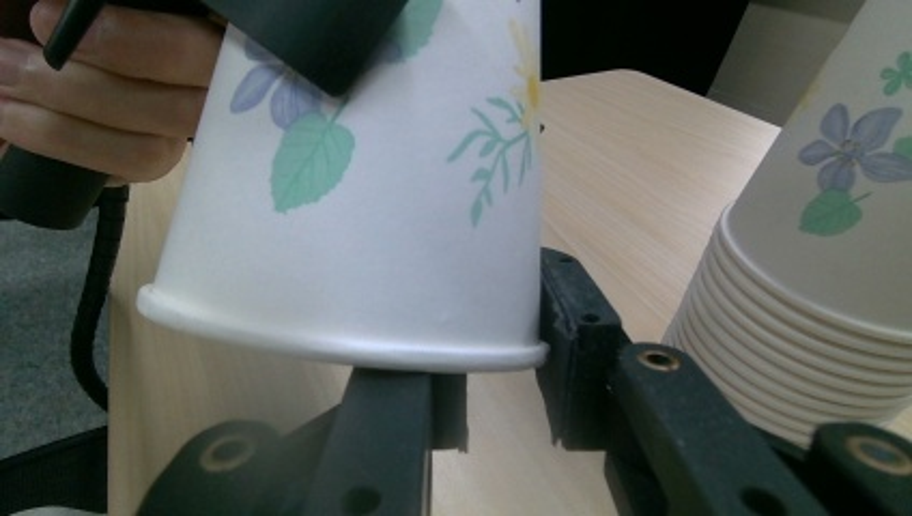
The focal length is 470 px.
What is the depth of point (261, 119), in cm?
7.1
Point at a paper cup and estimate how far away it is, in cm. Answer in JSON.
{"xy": [353, 250], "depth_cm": 6.8}
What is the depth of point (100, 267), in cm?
24.6
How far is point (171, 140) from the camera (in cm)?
16.4
